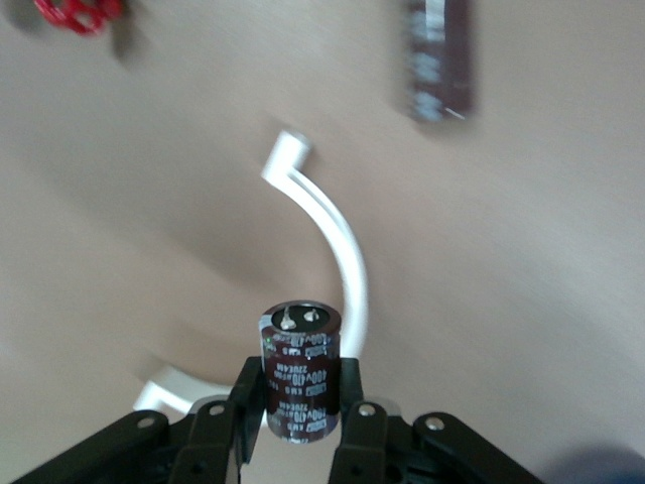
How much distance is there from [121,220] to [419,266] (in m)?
0.18

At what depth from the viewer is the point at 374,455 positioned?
0.09 m

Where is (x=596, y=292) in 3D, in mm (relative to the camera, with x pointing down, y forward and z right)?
(26, 215, 150)

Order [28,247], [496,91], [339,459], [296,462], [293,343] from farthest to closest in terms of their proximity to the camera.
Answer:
1. [296,462]
2. [28,247]
3. [496,91]
4. [293,343]
5. [339,459]

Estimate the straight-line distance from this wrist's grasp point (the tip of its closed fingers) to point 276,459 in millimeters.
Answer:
143

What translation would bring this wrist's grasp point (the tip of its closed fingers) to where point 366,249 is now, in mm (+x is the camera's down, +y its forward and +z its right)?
(-60, 58, 33)

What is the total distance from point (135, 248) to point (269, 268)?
0.09 meters

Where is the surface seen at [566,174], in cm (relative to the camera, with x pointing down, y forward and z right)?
(-3.7, 19.9, 12.4)

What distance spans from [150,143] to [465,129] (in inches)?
6.74

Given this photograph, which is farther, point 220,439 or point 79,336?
point 79,336

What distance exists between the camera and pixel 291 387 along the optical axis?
13.9cm

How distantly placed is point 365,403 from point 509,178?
14.4 centimetres

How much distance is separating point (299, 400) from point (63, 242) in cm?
19.6

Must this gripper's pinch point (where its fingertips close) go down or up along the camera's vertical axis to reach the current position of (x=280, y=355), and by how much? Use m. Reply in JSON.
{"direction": "up", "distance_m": 0.024}

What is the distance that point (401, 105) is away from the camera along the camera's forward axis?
19.9 cm

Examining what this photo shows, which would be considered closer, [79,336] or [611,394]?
[611,394]

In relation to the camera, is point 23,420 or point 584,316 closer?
point 584,316

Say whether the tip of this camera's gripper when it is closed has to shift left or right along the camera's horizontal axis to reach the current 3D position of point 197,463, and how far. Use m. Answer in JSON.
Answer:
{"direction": "left", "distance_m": 0.019}

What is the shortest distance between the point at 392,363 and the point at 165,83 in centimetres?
20.8

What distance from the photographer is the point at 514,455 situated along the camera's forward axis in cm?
25.1

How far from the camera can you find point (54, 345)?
0.880 ft

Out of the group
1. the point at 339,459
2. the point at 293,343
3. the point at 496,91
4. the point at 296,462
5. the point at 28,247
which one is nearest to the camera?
the point at 339,459

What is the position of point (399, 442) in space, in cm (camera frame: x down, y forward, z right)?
(5.5, 11.0, 2.1)

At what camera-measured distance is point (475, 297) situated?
0.734ft

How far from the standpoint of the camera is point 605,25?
179mm

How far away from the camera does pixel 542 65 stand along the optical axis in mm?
186

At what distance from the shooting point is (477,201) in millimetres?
208
